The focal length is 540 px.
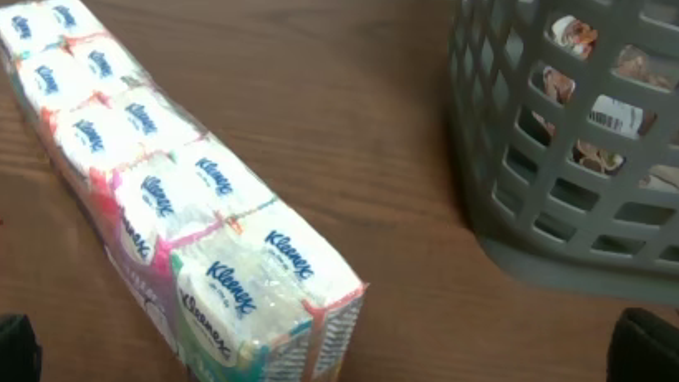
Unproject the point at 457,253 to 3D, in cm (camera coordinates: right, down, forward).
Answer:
(6.6, 3.5, 31.3)

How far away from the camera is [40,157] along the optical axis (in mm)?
313

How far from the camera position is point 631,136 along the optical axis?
0.689ft

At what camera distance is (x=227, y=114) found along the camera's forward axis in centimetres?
37.4

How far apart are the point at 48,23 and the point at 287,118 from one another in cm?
16.4

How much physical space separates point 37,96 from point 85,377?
0.446 feet

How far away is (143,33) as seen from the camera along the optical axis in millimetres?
440

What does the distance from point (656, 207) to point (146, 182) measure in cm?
21.8

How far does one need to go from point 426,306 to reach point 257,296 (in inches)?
4.95

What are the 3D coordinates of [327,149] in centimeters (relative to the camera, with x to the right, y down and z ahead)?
(-0.9, -2.8, 36.2)

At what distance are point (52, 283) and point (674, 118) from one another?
27.4 cm

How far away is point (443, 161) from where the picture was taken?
1.221 feet

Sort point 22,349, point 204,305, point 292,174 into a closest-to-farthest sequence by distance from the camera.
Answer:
point 22,349
point 204,305
point 292,174

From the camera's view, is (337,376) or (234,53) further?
(234,53)

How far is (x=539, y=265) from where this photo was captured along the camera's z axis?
0.291 meters

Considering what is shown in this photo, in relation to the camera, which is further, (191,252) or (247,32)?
(247,32)

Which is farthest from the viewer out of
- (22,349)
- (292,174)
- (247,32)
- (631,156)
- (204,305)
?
(247,32)

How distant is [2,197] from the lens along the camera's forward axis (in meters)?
0.286

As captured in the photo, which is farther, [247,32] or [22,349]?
[247,32]

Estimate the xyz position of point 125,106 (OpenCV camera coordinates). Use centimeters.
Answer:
(-10.4, -4.1, 25.1)

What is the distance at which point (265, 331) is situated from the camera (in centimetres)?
17.3

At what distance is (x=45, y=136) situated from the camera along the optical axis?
264 millimetres

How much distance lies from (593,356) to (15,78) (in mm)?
330
